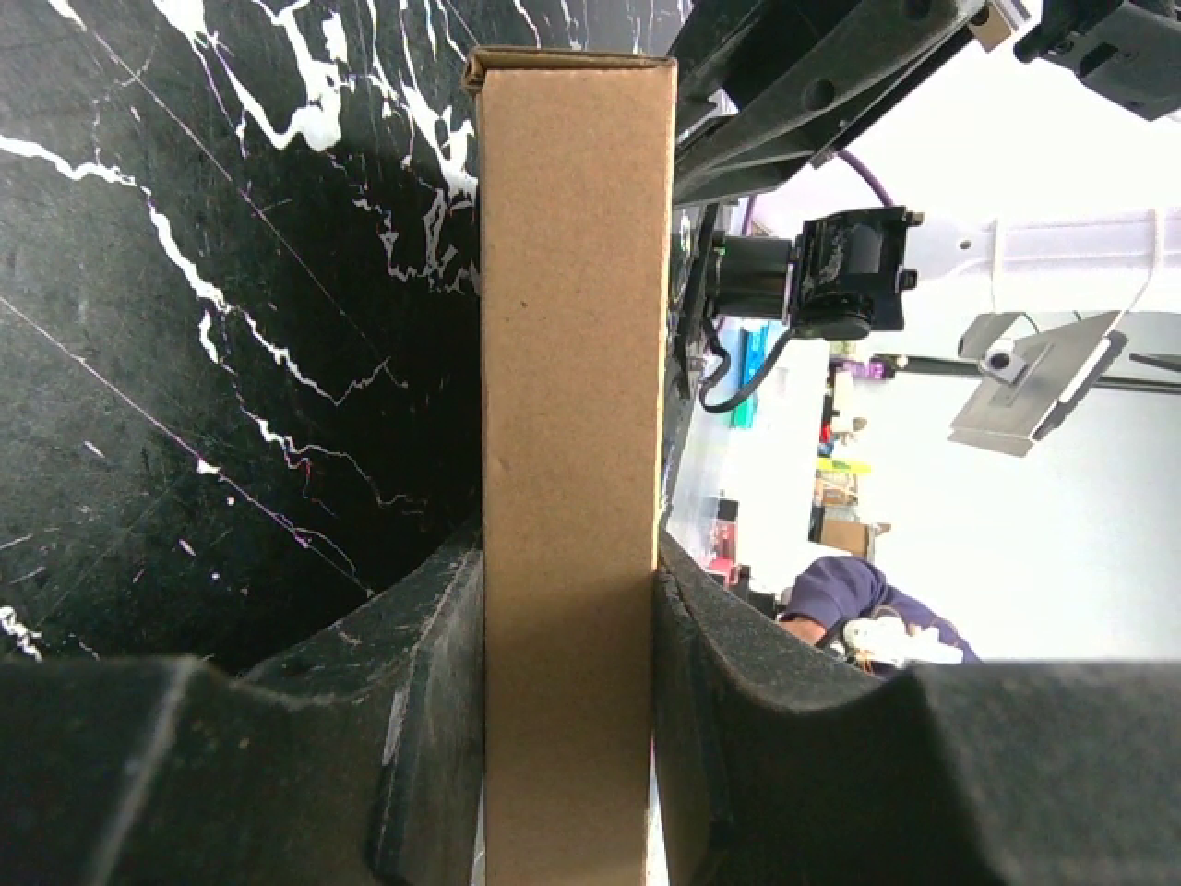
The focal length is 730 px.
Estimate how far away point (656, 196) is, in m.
0.106
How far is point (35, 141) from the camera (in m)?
0.082
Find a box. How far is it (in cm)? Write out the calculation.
Pixel: (576, 124)
Endpoints: (484, 467), (657, 467)
Span in the image = 657 - 484 = 173 px
Actual span ≈ 2.7 cm
Depth = focal length × actual span / span in the image = 730 × 2.7 / 173 = 11.4 cm
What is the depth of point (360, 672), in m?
0.073
